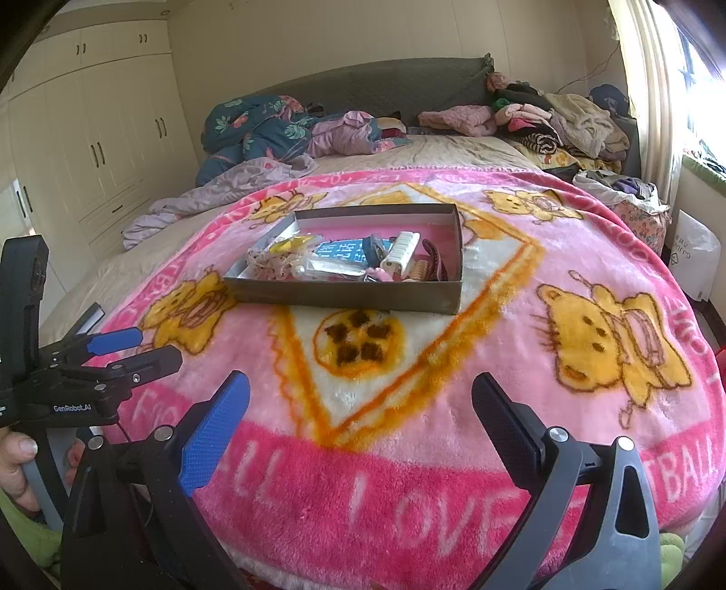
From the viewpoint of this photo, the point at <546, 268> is 30.9 cm away.
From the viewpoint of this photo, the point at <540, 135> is 111.1 cm away.
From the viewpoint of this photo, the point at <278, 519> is 15.4 cm away.
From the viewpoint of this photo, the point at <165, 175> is 202.5 cm away.
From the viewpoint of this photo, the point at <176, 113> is 193.1 cm away.
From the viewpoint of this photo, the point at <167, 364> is 14.2 cm away.
